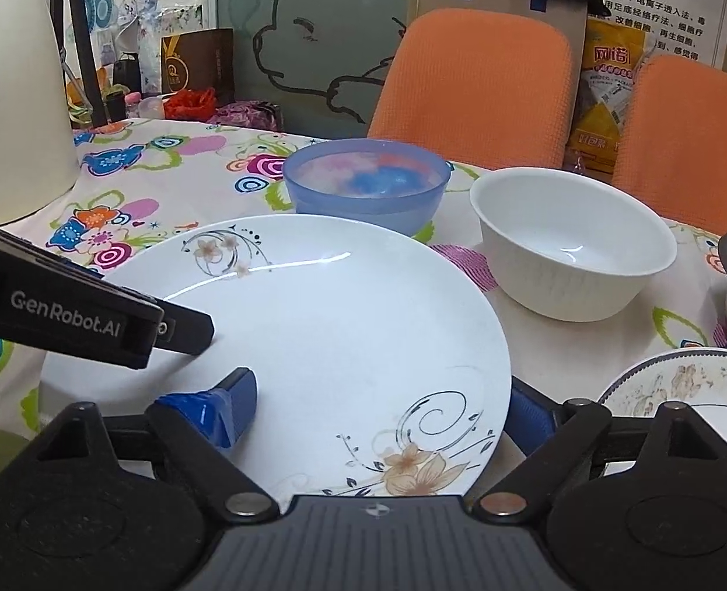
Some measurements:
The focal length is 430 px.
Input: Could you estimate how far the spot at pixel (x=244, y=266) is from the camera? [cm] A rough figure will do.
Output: 20
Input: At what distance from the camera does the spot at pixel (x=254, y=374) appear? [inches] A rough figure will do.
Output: 6
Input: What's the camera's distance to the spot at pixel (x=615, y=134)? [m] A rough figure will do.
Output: 0.89
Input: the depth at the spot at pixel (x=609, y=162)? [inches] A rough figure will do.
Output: 37
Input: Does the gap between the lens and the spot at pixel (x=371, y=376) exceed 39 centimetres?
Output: No.
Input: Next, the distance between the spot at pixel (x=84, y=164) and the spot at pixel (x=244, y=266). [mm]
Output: 313
